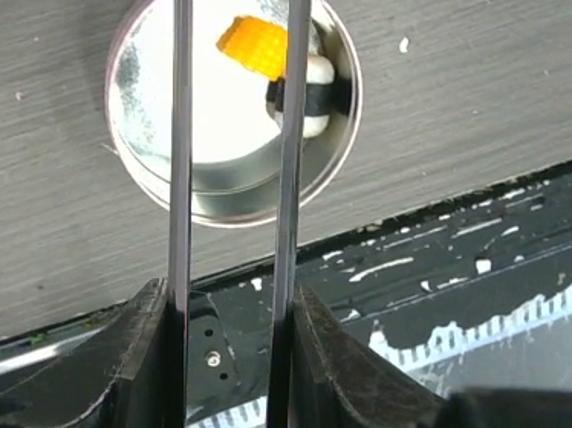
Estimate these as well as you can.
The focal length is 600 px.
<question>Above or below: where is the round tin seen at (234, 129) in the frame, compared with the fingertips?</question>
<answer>Above.</answer>
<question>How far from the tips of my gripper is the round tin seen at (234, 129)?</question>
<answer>About 9.5 in.</answer>
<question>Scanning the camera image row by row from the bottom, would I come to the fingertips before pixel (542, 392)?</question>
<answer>No.</answer>
